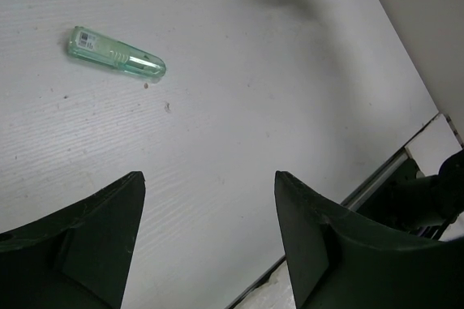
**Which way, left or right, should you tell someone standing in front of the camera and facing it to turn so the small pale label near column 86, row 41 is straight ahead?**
right

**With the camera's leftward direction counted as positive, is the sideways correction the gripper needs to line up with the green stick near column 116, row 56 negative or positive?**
positive

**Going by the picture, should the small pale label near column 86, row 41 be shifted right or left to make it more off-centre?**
left

